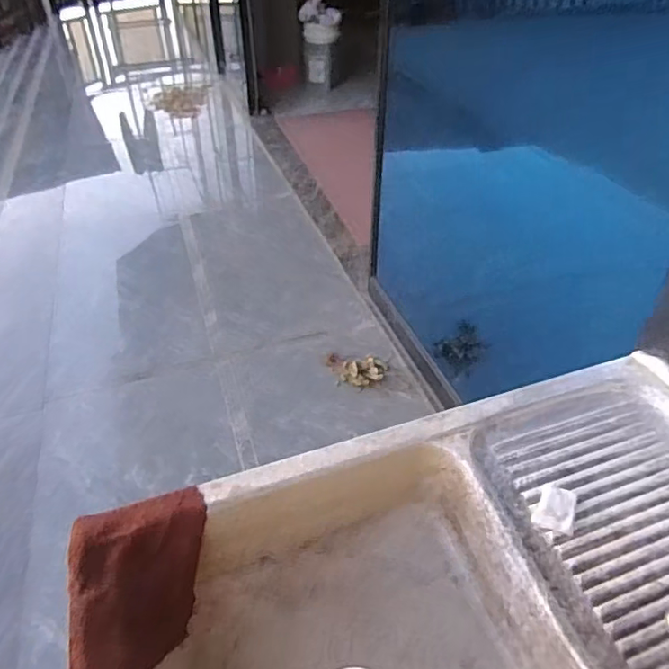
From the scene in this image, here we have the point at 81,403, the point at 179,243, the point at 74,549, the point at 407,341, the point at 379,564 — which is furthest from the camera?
the point at 179,243

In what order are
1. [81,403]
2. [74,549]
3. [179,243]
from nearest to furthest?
1. [74,549]
2. [81,403]
3. [179,243]

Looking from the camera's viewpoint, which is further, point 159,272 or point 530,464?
point 159,272

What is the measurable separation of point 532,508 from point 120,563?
503mm

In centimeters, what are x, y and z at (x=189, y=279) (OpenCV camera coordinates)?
(-59.1, -22.5, 220.3)

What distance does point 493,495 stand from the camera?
0.697m

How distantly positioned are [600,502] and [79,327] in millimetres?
1788

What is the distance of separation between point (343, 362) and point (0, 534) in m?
1.071

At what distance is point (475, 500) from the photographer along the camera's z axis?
712 mm

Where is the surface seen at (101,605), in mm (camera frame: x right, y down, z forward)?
(-246, 286, 570)

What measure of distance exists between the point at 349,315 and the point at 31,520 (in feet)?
3.921

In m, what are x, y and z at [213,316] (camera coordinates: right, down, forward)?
(-0.454, -0.069, 2.032)

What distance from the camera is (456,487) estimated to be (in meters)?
0.750

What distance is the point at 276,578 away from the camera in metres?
0.764

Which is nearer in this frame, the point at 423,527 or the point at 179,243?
the point at 423,527

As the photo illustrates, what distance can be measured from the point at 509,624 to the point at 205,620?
39.4cm

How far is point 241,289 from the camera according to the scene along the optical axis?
7.128 ft

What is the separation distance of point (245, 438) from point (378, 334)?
0.619 m

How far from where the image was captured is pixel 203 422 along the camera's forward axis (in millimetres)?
1676

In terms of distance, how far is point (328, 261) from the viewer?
89.92 inches

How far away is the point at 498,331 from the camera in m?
1.975

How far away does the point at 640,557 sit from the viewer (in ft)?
2.158

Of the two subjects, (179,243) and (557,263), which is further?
(179,243)
